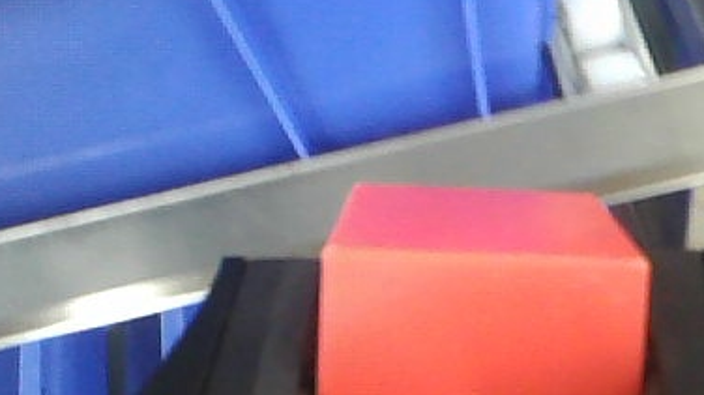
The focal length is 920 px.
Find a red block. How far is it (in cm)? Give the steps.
Position in the image: (482, 336)
Edges: (318, 364), (640, 376)
Apparent span = sqrt((640 - 318)^2 + (376 - 364)^2) = 322 px
Physical span ≈ 3.3 cm
Depth = focal length * physical span / apparent span = 920 * 3.3 / 322 = 9.4 cm
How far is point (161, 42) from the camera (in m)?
0.265
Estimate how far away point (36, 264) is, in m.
0.340
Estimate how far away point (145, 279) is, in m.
0.368
